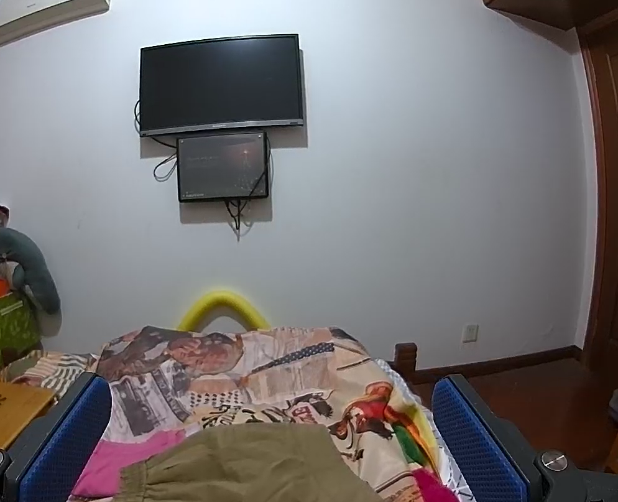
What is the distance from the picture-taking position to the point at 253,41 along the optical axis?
1.536 meters

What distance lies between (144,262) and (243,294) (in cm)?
49.3

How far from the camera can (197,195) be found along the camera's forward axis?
1598 mm

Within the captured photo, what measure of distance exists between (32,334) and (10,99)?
4.232ft

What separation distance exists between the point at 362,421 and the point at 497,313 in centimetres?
158.6

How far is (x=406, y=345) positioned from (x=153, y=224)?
121.2 centimetres

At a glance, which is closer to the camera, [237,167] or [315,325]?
[237,167]

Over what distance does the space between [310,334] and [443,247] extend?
1105mm

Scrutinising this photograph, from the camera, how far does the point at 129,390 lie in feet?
2.601

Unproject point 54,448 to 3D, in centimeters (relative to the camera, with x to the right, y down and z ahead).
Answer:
(-5.8, 4.6, 6.6)

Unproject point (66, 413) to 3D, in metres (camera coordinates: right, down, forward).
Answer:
(-0.061, 0.041, 0.077)

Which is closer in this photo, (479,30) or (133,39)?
(133,39)

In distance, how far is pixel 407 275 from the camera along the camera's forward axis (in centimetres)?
181.6

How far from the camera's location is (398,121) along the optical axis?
1.718 meters

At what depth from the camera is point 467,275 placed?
6.082 ft

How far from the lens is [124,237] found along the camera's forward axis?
165.7 centimetres

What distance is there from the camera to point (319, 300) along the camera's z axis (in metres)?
1.785

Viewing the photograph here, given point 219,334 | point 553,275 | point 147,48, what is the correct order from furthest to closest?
1. point 553,275
2. point 147,48
3. point 219,334

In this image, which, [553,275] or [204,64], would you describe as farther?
[553,275]

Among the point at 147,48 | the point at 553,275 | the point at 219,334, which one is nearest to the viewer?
the point at 219,334

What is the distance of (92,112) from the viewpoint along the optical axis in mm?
1567

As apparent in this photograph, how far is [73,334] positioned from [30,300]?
29.5 cm

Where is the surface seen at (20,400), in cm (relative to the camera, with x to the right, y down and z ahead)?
(-75.6, 39.0, 74.6)
